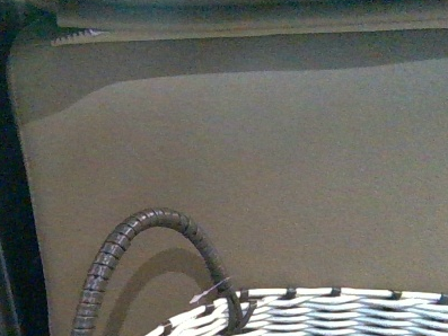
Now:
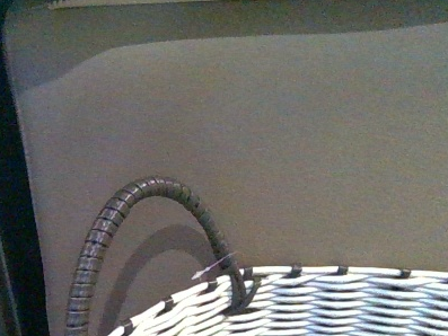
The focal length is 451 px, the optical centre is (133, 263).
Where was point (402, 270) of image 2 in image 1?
[393, 291]
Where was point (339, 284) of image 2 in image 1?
[332, 305]
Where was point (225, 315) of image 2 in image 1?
[222, 335]
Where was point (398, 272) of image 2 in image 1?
[390, 293]
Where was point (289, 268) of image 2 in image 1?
[284, 290]
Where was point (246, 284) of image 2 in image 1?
[242, 306]
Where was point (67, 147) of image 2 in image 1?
[69, 175]
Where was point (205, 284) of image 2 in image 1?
[203, 308]
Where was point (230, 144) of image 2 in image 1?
[227, 173]
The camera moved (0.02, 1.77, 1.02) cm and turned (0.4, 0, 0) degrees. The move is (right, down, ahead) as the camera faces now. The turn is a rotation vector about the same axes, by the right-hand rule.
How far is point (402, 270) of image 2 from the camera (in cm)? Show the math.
In image 1: (393, 291)
Lens distortion: small
Corrected for the turn = (393, 291) rotated by (-0.4, 0, 0) degrees = (393, 294)
Parallax in y = 294 − 270 = 24 px
Pixels from centre = 294 − 263 = 31 px
Depth = (focal length × move down − pixels from centre × move ahead) / parallax = (451 × 1.77 − 31 × 1.02) / 24 = (798.27 − 31.62) / 24 = 766.65 / 24 = 31.9 cm
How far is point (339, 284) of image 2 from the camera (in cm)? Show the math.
In image 1: (332, 305)
Lens distortion: small
Corrected for the turn = (332, 305) rotated by (-0.4, 0, 0) degrees = (332, 308)
Parallax in y = 308 − 284 = 24 px
Pixels from centre = 308 − 263 = 45 px
Depth = (focal length × move down − pixels from centre × move ahead) / parallax = (451 × 1.77 − 45 × 1.02) / 24 = (798.27 − 45.9) / 24 = 752.37 / 24 = 31.3 cm
